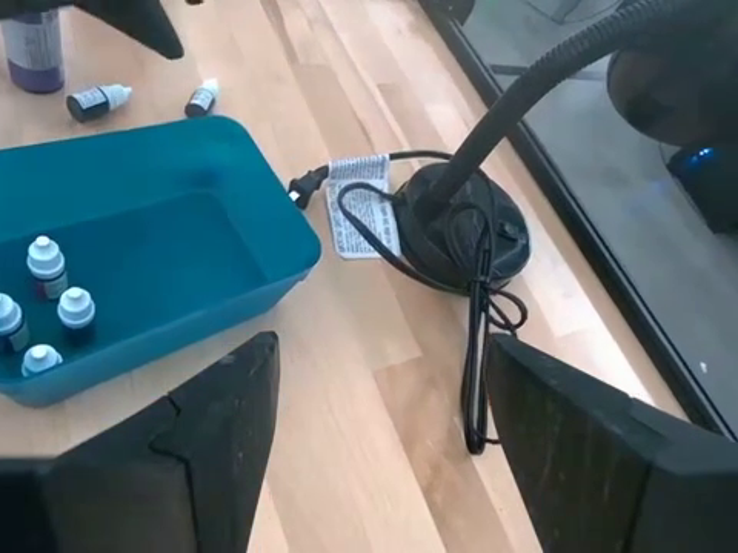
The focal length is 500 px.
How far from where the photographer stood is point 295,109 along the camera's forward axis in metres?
0.459

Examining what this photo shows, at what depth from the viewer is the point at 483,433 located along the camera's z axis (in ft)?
1.135

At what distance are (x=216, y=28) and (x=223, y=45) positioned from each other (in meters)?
0.025

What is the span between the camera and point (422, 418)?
35.0 centimetres

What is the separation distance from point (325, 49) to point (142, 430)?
0.533m

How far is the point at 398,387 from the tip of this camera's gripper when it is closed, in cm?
25.3

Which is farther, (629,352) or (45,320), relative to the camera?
(629,352)

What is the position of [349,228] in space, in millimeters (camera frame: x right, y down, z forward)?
(-16, -39, 407)

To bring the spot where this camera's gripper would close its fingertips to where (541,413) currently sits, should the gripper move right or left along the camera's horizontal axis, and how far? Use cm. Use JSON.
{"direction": "right", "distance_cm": 2.4}

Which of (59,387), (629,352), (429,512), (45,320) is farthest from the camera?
(629,352)

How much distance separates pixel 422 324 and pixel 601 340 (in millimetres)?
194

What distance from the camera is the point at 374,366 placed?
0.356 m

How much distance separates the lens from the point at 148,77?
406mm

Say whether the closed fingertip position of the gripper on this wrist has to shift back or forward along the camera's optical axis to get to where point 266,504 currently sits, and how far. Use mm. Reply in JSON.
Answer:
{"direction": "forward", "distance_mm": 170}

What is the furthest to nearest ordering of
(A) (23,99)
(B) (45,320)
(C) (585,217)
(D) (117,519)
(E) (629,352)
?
(C) (585,217) > (E) (629,352) > (A) (23,99) > (B) (45,320) > (D) (117,519)

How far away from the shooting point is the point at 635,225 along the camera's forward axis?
2.354m

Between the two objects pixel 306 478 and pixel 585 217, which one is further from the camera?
pixel 585 217

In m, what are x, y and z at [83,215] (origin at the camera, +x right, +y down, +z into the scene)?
(-0.186, -0.040, 0.314)

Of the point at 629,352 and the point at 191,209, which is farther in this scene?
the point at 629,352

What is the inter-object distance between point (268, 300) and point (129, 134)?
0.436 ft

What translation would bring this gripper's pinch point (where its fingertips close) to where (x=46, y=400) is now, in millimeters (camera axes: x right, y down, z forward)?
(-172, 46, 139)

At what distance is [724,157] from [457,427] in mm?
2792

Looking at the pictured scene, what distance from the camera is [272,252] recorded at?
1.110 feet

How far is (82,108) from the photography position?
34.4 centimetres

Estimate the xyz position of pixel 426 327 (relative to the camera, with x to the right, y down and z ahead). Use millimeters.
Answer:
(44, 40, 392)

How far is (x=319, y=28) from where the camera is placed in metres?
0.541

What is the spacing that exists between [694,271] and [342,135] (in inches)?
95.67
